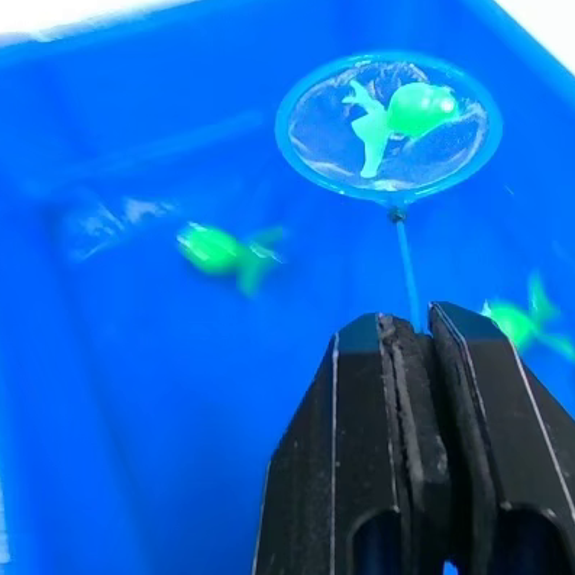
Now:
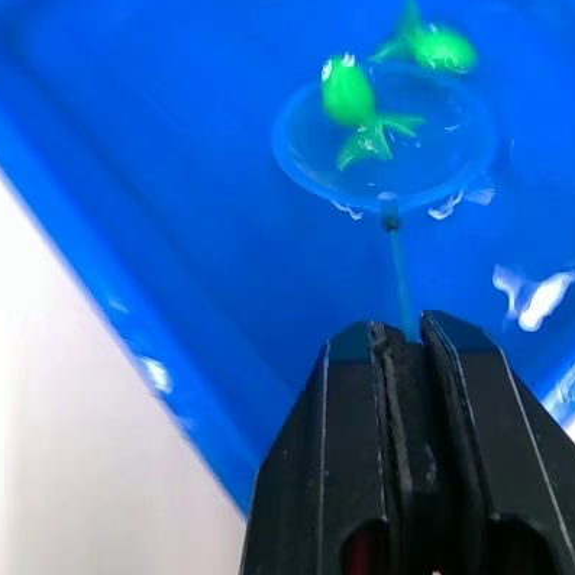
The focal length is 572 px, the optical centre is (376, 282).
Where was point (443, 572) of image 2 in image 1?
on the gripper
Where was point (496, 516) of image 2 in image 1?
on the gripper
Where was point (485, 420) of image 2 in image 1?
on the gripper
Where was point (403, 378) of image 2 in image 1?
on the gripper
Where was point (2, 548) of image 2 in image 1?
out of view
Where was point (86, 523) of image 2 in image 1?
out of view
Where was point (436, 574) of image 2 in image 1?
on the gripper
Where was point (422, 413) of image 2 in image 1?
on the gripper
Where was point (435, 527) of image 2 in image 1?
on the gripper
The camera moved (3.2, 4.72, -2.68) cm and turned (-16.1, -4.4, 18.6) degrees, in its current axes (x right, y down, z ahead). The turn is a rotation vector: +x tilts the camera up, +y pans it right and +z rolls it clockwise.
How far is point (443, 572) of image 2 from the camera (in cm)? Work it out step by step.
In image 1: it moves with the camera, so can't triangulate
Depth: about 6.3 cm
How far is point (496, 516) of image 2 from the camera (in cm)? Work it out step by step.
In image 1: it moves with the camera, so can't triangulate
Depth: about 5.5 cm
